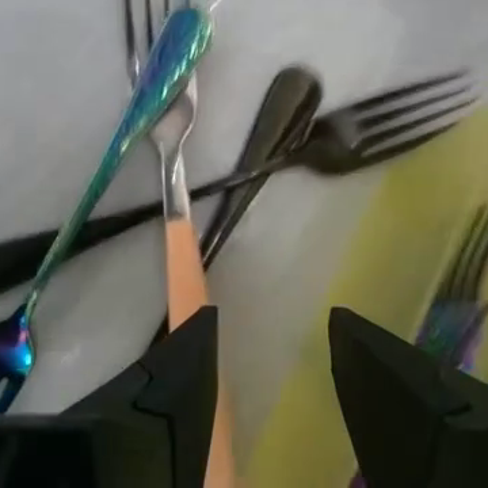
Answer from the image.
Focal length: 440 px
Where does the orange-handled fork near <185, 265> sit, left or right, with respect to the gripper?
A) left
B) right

A

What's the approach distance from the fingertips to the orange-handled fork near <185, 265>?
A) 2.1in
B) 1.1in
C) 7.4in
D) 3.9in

A

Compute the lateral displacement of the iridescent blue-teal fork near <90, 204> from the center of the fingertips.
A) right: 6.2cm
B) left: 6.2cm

B

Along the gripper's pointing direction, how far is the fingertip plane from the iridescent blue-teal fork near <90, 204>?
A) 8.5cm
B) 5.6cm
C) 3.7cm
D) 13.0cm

B

